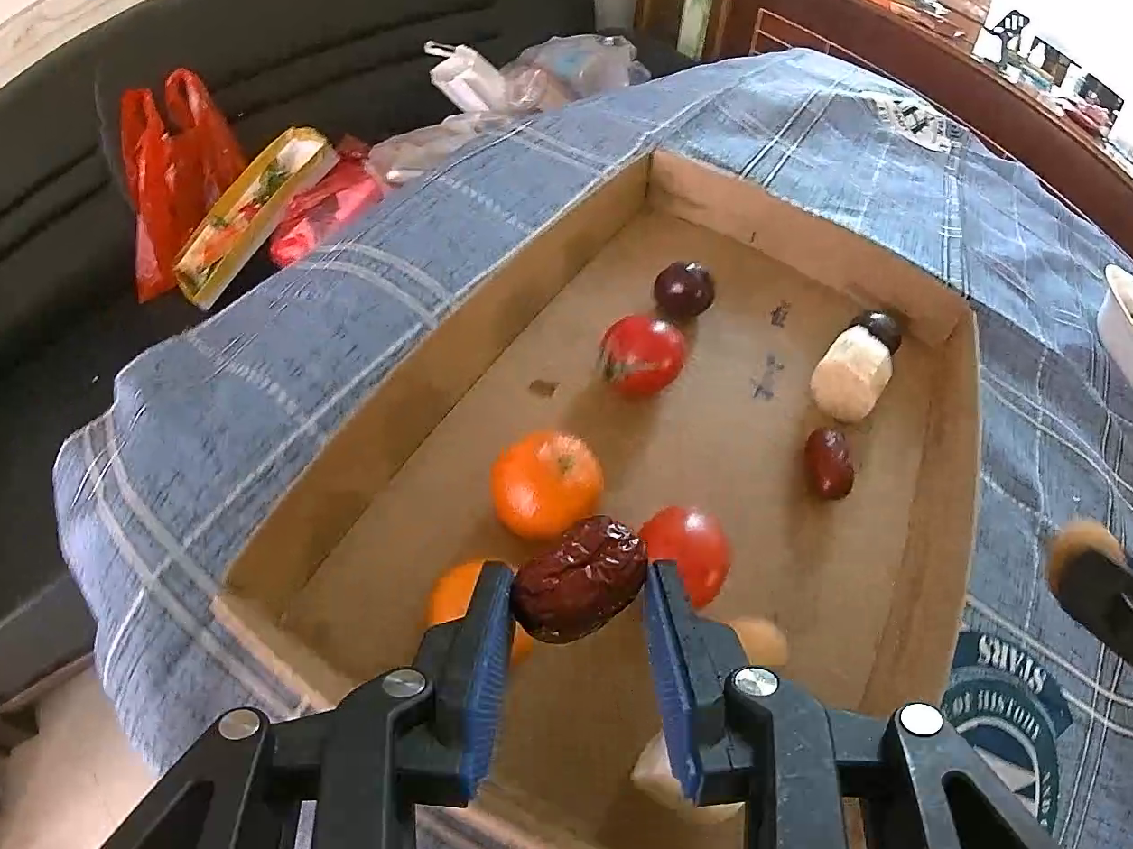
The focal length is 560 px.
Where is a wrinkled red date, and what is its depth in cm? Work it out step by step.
Position in the image: (567, 593)
Edges: (523, 626), (637, 536)
Size in pixels = sqrt((637 - 523)^2 + (626 - 536)^2) = 145 px
Actual size: about 3.1 cm
Distance = focal length * actual size / size in pixels = 560 * 3.1 / 145 = 12.0 cm
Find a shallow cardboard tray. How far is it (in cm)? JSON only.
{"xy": [863, 581], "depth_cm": 19.1}
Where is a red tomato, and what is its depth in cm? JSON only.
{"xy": [687, 536], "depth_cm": 16.6}
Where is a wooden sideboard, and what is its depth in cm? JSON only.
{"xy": [767, 6], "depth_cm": 84.2}
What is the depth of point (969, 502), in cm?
17.9
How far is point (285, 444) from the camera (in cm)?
18.2
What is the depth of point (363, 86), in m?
0.80
